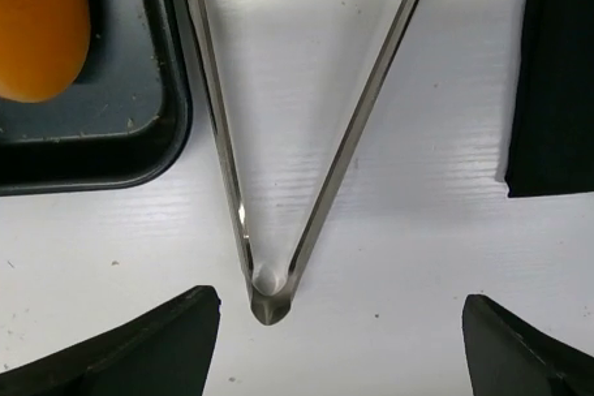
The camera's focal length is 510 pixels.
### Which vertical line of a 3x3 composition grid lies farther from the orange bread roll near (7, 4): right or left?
right

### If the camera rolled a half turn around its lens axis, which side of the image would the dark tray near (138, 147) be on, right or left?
right

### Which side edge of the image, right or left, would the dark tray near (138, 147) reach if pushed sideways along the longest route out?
right

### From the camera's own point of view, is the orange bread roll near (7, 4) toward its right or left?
left

